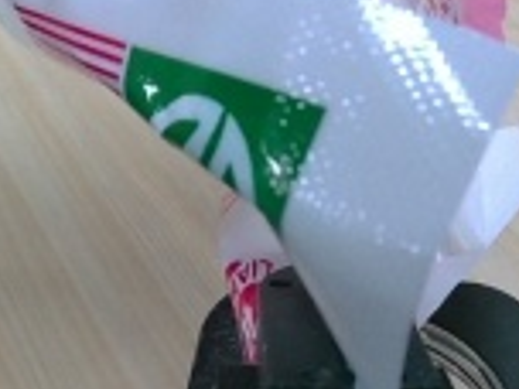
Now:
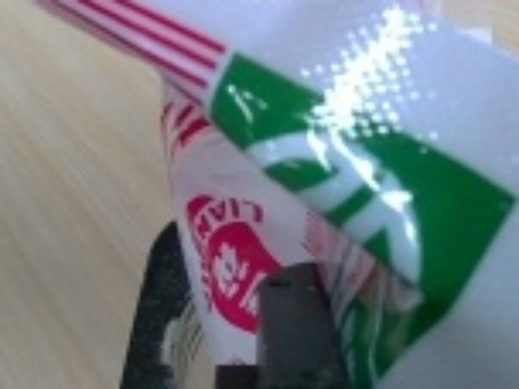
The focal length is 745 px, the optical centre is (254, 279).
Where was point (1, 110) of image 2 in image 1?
[58, 148]
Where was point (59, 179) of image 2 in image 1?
[111, 218]
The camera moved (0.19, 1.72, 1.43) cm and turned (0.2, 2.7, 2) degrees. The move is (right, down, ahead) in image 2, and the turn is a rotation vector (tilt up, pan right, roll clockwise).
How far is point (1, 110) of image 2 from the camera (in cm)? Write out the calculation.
Same point in image 1: (58, 148)
Lens distortion: small
Corrected for the turn = (58, 148) rotated by (-0.2, -2.7, -2) degrees = (16, 157)
Parallax in y = 157 − 110 = 47 px
Pixels from centre = 157 − 279 = -122 px
Depth = (focal length × move down − pixels from centre × move ahead) / parallax = (745 × 1.72 − (-122) × 1.43) / 47 = (1281.4 − (-174.46)) / 47 = 1455.86 / 47 = 31.0 cm
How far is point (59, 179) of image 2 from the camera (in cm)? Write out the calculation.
Same point in image 1: (111, 218)
Lens distortion: small
Corrected for the turn = (111, 218) rotated by (-0.2, -2.7, -2) degrees = (72, 226)
Parallax in y = 226 − 179 = 47 px
Pixels from centre = 226 − 279 = -53 px
Depth = (focal length × move down − pixels from centre × move ahead) / parallax = (745 × 1.72 − (-53) × 1.43) / 47 = (1281.4 − (-75.79)) / 47 = 1357.19 / 47 = 28.9 cm
